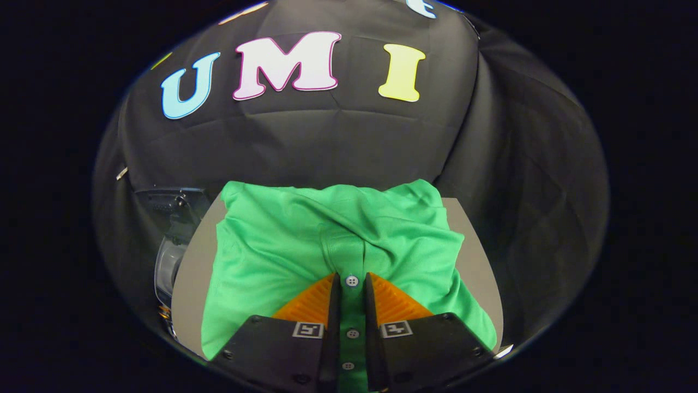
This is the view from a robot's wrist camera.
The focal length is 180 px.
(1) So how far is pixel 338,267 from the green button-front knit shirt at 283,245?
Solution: 5.4 centimeters
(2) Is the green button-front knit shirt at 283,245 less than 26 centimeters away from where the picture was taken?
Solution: Yes
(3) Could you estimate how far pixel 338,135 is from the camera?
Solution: 59.5 centimeters
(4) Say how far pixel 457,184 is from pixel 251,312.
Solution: 83.8 centimeters
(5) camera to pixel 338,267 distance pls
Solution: 14.0 centimeters
